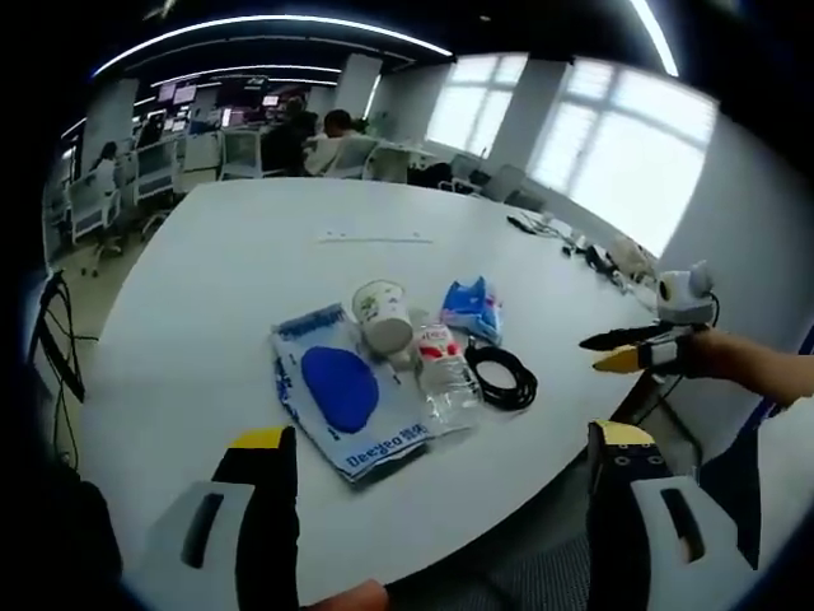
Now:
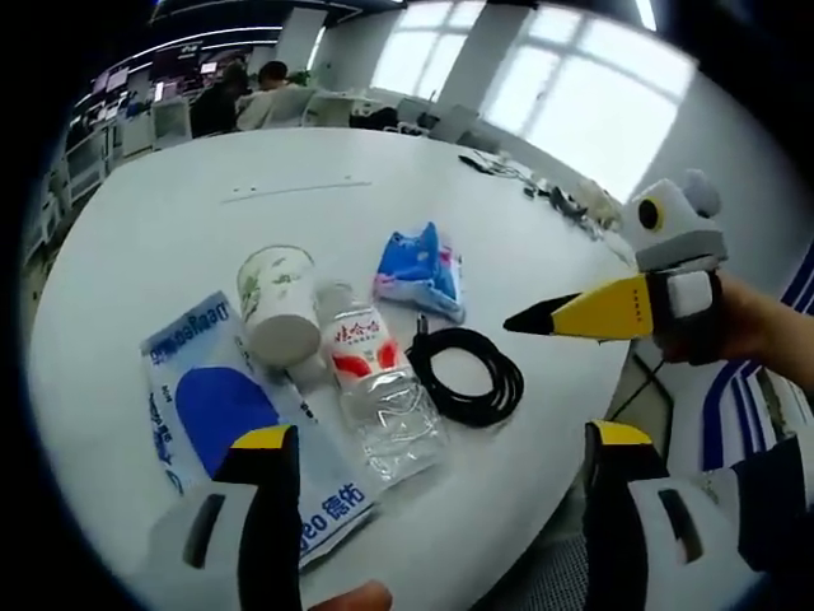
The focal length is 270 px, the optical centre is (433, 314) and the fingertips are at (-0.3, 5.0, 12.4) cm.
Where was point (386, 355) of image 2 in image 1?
[452, 350]
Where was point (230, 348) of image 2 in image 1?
[345, 338]
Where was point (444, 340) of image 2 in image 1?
[486, 354]
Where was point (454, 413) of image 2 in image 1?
[489, 399]
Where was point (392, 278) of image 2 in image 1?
[452, 311]
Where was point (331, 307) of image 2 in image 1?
[417, 322]
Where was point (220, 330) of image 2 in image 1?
[337, 327]
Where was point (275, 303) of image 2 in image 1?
[389, 312]
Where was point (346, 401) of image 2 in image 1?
[423, 377]
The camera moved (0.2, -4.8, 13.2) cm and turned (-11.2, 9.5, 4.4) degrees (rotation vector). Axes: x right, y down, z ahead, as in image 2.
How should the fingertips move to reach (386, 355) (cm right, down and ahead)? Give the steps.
Same point in image 1: (452, 350)
Lens distortion: small
Without the rotation = (452, 350) rotated by (11.2, -9.5, -4.4) degrees = (408, 297)
Shift in y = 297 - 355 = -58 px
Pixels from centre = 297 - 314 = -17 px
Depth = (focal length * move down - pixels from centre * move ahead) / shift = (270 * (-4.8) - (-17) * 13.2) / (-58) = (-1296 - (-224.4)) / (-58) = -1071.6 / (-58) = 18.5 cm
Right of the camera ≈ -3.4 cm
Down from the camera ≈ 2.9 cm
Offset = (right, down, depth) - fingertips = (-3.4, 2.9, 18.5) - (-0.3, 5.0, 12.4) = (-3.1, -2.1, 6.1) cm
Is that point where the fingertips would close? no
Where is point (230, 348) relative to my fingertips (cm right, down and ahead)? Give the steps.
Same point in image 1: (345, 338)
Lens distortion: too large to triangulate
Depth ≈ 17.2 cm
Right of the camera ≈ -16.5 cm
Down from the camera ≈ 2.7 cm
Offset = (right, down, depth) - fingertips = (-16.5, 2.7, 17.2) - (-0.3, 5.0, 12.4) = (-16.2, -2.3, 4.8) cm
Is that point where the fingertips would close? no
